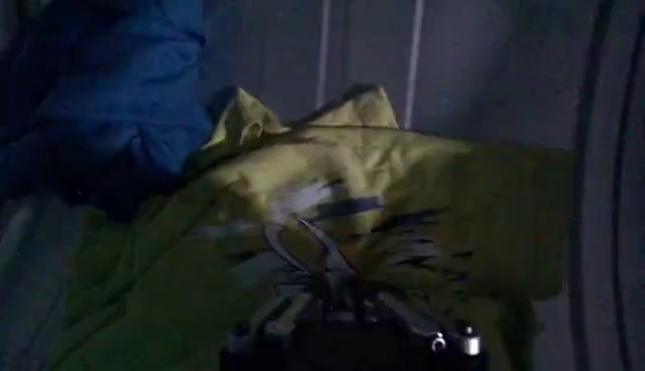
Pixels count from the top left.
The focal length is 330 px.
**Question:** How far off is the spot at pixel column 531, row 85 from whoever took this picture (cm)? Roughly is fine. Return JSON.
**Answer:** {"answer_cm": 26}

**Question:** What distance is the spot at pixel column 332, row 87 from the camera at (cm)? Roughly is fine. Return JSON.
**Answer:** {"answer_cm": 28}

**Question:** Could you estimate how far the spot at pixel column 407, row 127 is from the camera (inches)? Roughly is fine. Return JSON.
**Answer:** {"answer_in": 11}

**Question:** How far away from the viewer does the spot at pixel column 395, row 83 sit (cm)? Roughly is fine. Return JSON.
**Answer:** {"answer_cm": 27}

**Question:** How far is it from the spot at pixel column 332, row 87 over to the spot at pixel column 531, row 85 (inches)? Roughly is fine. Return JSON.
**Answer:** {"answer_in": 6}

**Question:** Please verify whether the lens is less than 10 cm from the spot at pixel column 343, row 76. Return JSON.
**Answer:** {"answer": false}

